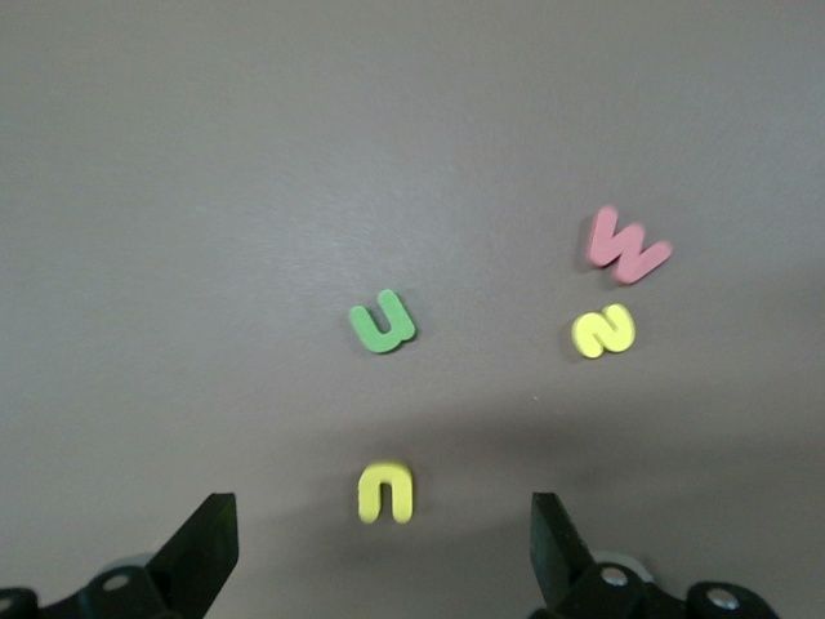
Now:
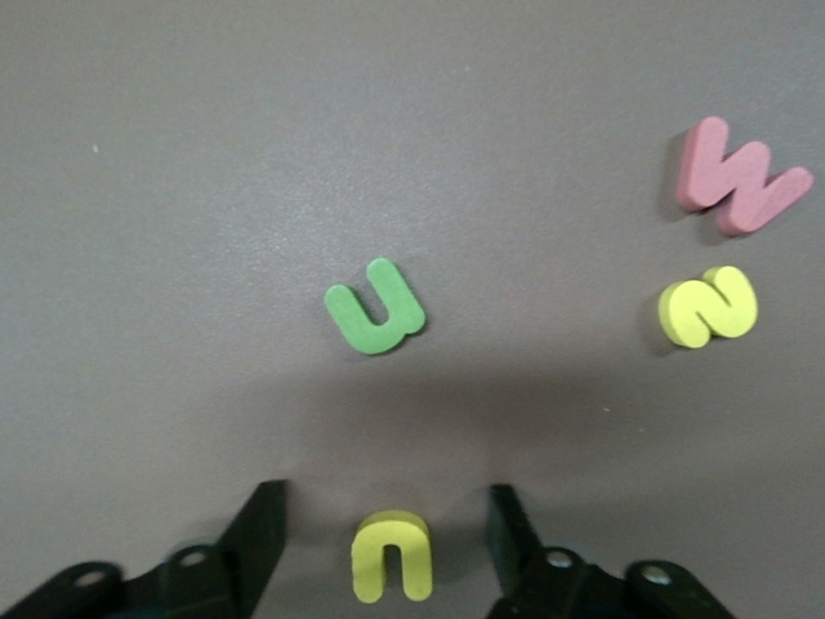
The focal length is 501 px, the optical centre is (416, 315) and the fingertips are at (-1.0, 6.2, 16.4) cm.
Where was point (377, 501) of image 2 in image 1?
[377, 454]
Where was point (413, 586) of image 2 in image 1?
[399, 512]
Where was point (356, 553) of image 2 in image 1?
[361, 487]
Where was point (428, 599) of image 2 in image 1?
[409, 522]
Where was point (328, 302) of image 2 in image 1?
[351, 317]
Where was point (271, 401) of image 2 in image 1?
[308, 383]
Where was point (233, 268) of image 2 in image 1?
[288, 292]
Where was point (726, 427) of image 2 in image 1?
[613, 412]
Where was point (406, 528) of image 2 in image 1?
[396, 472]
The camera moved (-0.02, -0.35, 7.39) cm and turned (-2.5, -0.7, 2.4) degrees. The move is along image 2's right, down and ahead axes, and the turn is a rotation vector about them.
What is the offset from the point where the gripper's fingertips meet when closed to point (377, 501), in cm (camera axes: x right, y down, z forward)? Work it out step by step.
Match in image 1: (377, 454)
Lens distortion: small
With the camera's turn undone = (377, 454) rotated by (2.5, 0.7, -2.4) degrees = (389, 432)
Disparity in y = 432 − 501 = -69 px
Pixels from centre = 432 − 315 = 117 px
Depth = (focal length × move down − pixels from centre × move ahead) ÷ disparity = (501 × (-0.35) − 117 × 7.39) ÷ (-69) = (-175.35 − 864.63) ÷ (-69) = -1039.98 ÷ (-69) = 15.1 cm
Right of the camera = (x − centre x) × depth ÷ focal length = (377 − 416) × 15.1 ÷ 501 = -1.2 cm
Down from the camera = (y − centre y) × depth ÷ focal length = (501 − 315) × 15.1 ÷ 501 = 5.6 cm
From the fingertips = (right, down, depth) − fingertips = (-1.2, 5.6, 15.1) − (-1.0, 6.2, 16.4) = (-0.2, -0.6, -1.3) cm
Would closing now pinch that exact spot? yes
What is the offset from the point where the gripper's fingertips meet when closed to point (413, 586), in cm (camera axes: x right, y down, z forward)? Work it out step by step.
Match in image 1: (399, 512)
Lens distortion: small
With the camera's turn undone = (399, 512) rotated by (2.5, 0.7, -2.4) degrees = (413, 488)
Disparity in y = 488 − 586 = -98 px
Pixels from centre = 488 − 315 = 173 px
Depth = (focal length × move down − pixels from centre × move ahead) ÷ disparity = (501 × (-0.35) − 173 × 7.39) ÷ (-98) = (-175.35 − 1278.47) ÷ (-98) = -1453.82 ÷ (-98) = 14.8 cm
Right of the camera = (x − centre x) × depth ÷ focal length = (413 − 416) × 14.8 ÷ 501 = -0.1 cm
Down from the camera = (y − centre y) × depth ÷ focal length = (586 − 315) × 14.8 ÷ 501 = 8.0 cm
From the fingertips = (right, down, depth) − fingertips = (-0.1, 8.0, 14.8) − (-1.0, 6.2, 16.4) = (0.9, 1.8, -1.6) cm
Would closing now pinch that exact spot? maybe
